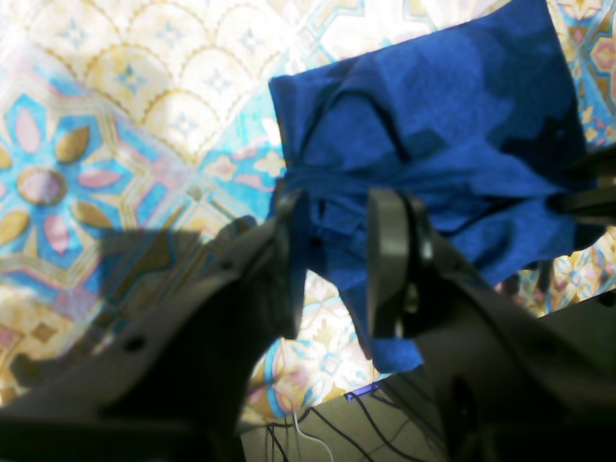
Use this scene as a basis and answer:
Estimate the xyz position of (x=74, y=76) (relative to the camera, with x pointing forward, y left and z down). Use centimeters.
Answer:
(16.8, 10.2, -6.9)

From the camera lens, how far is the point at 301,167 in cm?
20.0

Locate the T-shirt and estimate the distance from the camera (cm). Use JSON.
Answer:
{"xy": [439, 128], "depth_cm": 21.2}

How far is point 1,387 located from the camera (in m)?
0.17

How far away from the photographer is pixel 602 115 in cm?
28.7

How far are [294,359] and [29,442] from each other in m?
0.18

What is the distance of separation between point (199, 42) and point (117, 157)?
0.07 m

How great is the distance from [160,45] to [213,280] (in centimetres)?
14.4

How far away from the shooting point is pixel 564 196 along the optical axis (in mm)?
232

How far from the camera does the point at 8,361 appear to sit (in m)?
0.17

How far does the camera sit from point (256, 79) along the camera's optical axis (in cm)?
19.1

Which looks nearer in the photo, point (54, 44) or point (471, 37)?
point (54, 44)

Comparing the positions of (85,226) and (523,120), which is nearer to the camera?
(85,226)

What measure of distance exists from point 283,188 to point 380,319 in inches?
4.77

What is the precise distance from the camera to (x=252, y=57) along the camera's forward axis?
0.621 feet

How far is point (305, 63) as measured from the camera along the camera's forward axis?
198 millimetres

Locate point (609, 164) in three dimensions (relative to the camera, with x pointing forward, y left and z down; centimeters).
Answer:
(20.8, -20.0, -4.4)

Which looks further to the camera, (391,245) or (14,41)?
(14,41)
